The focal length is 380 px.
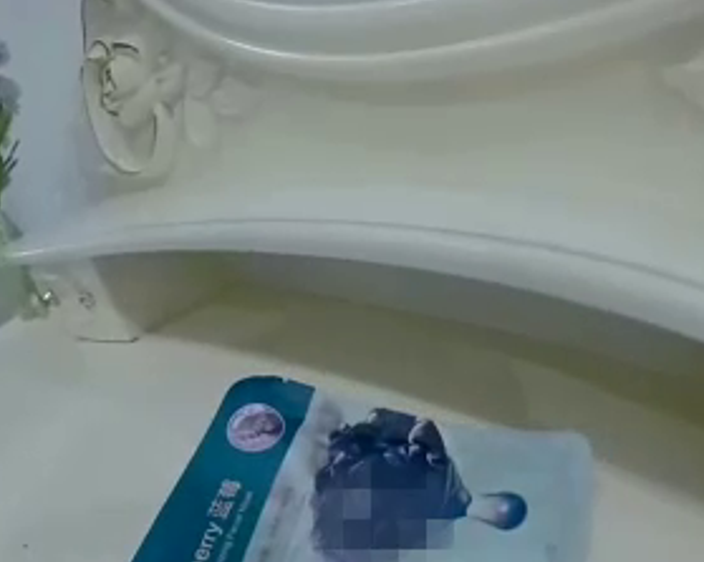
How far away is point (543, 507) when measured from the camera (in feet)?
0.38

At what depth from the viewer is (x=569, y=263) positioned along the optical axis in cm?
8.8

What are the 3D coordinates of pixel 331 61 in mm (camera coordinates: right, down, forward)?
(-11, -120, 211)

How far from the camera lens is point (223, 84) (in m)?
0.27

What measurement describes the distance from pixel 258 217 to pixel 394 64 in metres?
0.11

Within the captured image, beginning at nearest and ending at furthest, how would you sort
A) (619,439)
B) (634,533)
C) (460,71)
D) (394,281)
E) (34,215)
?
(634,533) → (619,439) → (460,71) → (394,281) → (34,215)

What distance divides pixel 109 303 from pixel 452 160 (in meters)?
0.24

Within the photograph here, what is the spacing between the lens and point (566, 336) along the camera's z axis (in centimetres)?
19.1

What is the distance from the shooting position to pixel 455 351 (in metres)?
0.21

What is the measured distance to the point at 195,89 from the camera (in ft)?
0.94

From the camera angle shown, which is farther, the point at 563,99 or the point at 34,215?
the point at 34,215

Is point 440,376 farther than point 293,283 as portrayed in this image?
No

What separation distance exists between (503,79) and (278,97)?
5.41 inches

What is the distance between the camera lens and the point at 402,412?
6.12 inches

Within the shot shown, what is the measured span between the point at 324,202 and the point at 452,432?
0.360 ft

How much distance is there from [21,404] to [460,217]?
0.32m

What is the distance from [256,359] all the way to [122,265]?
4.79 inches

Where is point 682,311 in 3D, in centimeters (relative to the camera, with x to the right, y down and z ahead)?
(7.3, 0.1, 7.1)

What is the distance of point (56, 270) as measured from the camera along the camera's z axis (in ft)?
0.86

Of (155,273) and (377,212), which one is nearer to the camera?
(377,212)

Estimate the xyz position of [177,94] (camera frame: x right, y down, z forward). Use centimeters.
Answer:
(-13.2, -15.1, 29.4)

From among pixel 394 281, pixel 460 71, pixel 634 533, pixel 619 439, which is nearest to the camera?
pixel 634 533

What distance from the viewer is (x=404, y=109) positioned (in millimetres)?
211
